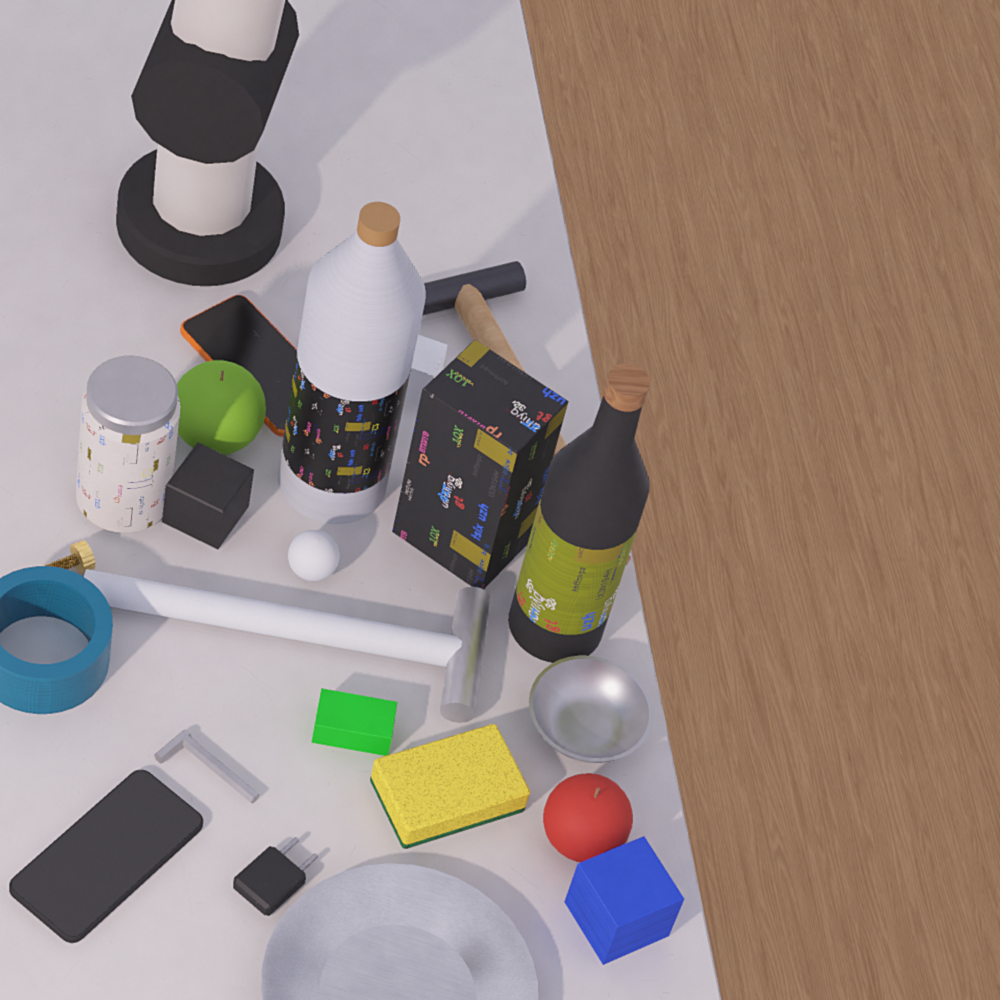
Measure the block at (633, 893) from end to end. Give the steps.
True size ≈ 7.6 cm
Edge pixels: (580, 926), (667, 873)
Size in the image = √((667 − 580)² + (926 − 873)²) = 102 px
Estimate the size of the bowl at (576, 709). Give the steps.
True size ≈ 9.5 cm
Edge pixels: (529, 709), (652, 709)
Size in the image = 652 − 529 = 123 px
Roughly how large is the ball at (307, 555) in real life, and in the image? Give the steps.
True size ≈ 3.9 cm
Edge pixels: (288, 555), (339, 555)
Size in the image = 339 − 288 = 51 px
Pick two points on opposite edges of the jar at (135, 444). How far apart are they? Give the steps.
True size ≈ 7.3 cm
Edge pixels: (79, 441), (175, 447)
Size in the image = √((175 − 79)² + (447 − 441)²) = 96 px
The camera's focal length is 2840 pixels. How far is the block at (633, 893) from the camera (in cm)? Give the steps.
Distance from the camera = focal length × true size / size in the image = 2840 × 7.6 / 102 = 211.6 cm
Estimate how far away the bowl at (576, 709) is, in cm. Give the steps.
Distance from the camera = focal length × true size / size in the image = 2840 × 9.5 / 123 = 219.3 cm
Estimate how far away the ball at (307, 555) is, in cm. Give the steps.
Distance from the camera = focal length × true size / size in the image = 2840 × 3.9 / 51 = 217.2 cm
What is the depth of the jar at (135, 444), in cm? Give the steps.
Distance from the camera = focal length × true size / size in the image = 2840 × 7.3 / 96 = 216.0 cm
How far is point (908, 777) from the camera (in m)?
3.28
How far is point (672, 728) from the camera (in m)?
3.27
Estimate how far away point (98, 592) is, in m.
2.12
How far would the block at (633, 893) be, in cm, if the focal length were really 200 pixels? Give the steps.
Distance from the camera = focal length × true size / size in the image = 200 × 7.6 / 102 = 14.9 cm
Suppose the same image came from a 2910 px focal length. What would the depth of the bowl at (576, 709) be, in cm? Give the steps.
Distance from the camera = focal length × true size / size in the image = 2910 × 9.5 / 123 = 224.8 cm
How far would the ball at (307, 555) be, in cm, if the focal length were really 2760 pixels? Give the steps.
Distance from the camera = focal length × true size / size in the image = 2760 × 3.9 / 51 = 211.1 cm
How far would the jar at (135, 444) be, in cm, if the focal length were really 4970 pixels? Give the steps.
Distance from the camera = focal length × true size / size in the image = 4970 × 7.3 / 96 = 377.9 cm
